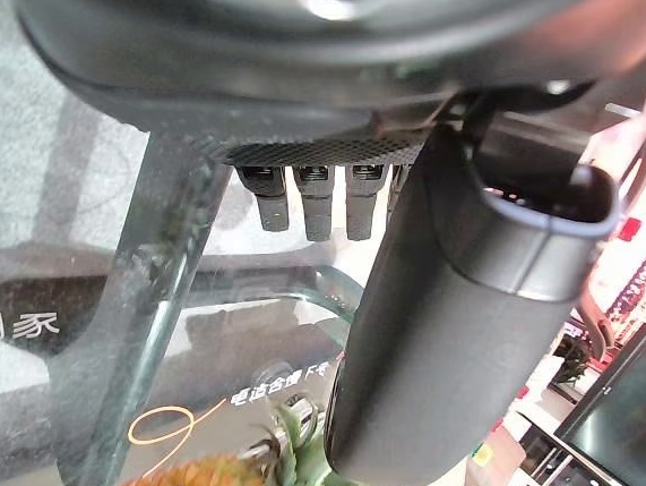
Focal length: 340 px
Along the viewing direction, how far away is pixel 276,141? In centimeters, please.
7.6 cm
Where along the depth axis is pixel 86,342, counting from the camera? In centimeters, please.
27.3 cm
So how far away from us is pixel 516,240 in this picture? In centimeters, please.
4.9 cm
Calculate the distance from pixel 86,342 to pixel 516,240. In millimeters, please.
317 mm
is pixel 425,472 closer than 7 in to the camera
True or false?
true
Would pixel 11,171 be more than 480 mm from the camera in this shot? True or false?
false
